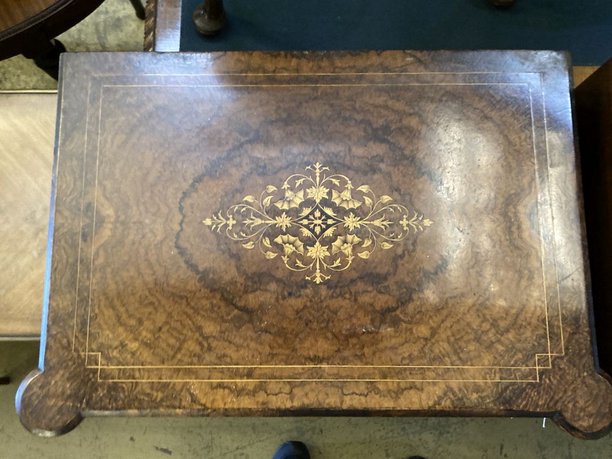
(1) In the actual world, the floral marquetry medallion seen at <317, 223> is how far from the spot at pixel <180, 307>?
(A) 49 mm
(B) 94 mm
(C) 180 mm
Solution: C
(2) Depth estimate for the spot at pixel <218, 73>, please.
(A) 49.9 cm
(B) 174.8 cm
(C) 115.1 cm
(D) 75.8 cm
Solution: D
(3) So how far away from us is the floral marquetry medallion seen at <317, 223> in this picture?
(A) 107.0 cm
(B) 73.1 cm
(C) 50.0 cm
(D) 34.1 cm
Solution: B
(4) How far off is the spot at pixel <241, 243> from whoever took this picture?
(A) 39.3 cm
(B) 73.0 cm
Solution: B
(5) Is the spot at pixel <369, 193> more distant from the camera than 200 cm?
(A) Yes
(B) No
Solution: B
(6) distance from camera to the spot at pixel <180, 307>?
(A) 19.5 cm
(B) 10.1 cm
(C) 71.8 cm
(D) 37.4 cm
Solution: C
